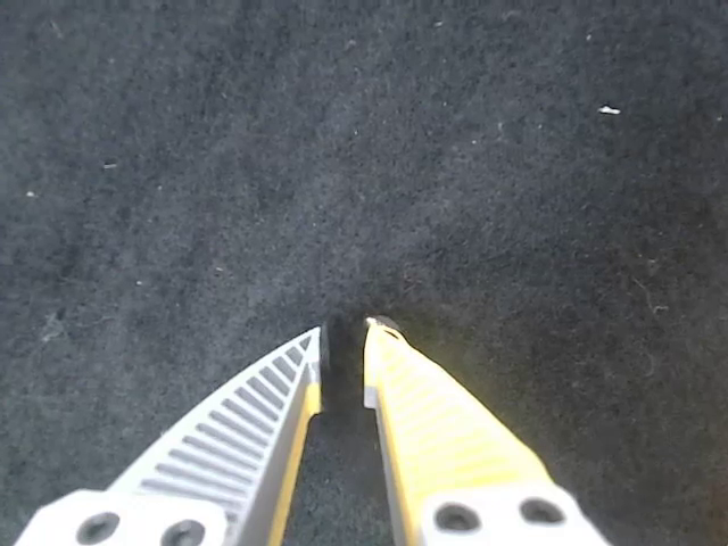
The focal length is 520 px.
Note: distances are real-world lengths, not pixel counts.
Q: Compute the norm of the vector from the spot at pixel <69, 373> to the spot at pixel <593, 105>. No need to be exact.
A: 14 centimetres
Q: Compute the norm of the vector from the spot at pixel <585, 138> to the spot at pixel <88, 259>. No need to be exact.
A: 12 centimetres
Q: Compute the norm of the vector from the spot at pixel <164, 298> to the spot at pixel <89, 125>. No need to be exact.
A: 4 centimetres
